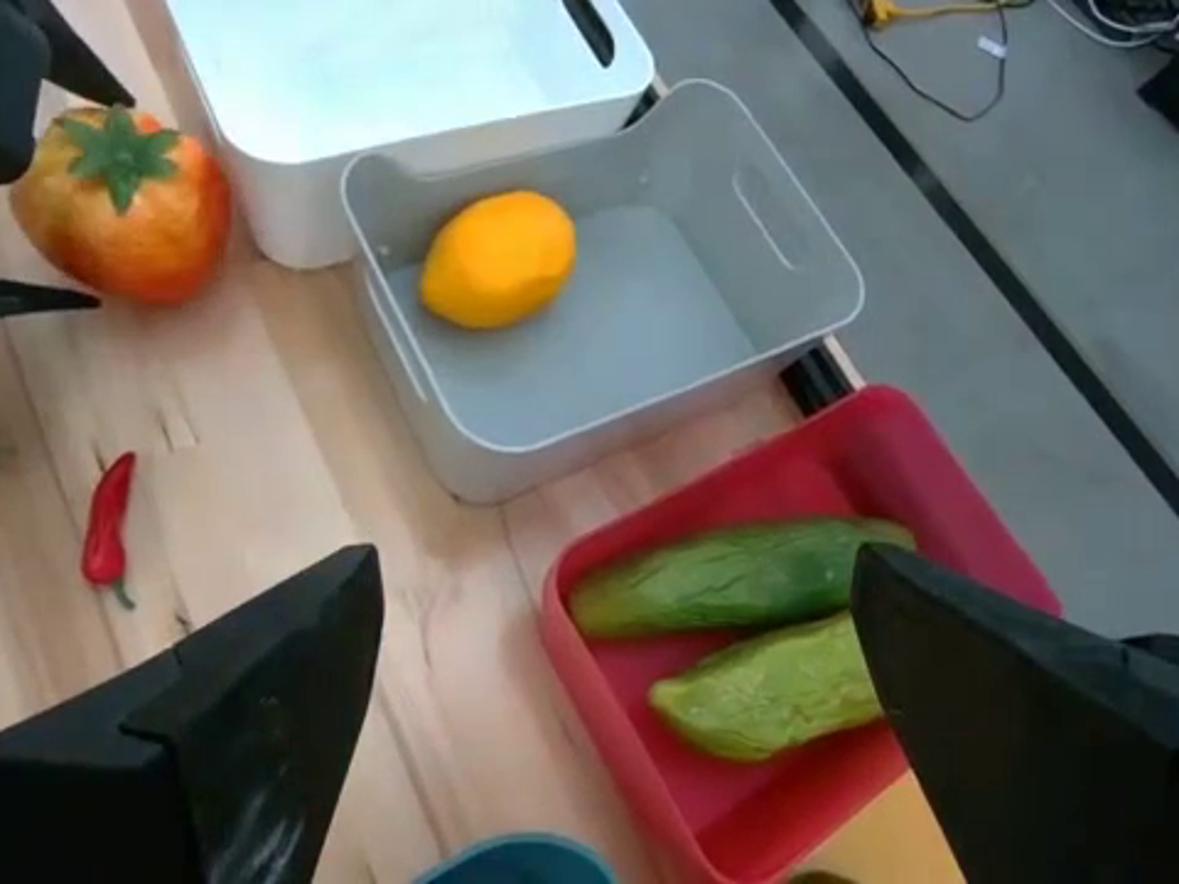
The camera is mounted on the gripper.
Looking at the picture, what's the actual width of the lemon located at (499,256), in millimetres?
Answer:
66 mm
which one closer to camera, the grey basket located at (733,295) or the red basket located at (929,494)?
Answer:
the red basket
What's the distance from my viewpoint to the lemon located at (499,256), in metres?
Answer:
0.344 m
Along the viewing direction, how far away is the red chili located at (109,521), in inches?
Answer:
12.0 in
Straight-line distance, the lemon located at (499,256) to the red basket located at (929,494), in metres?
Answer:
0.212 m
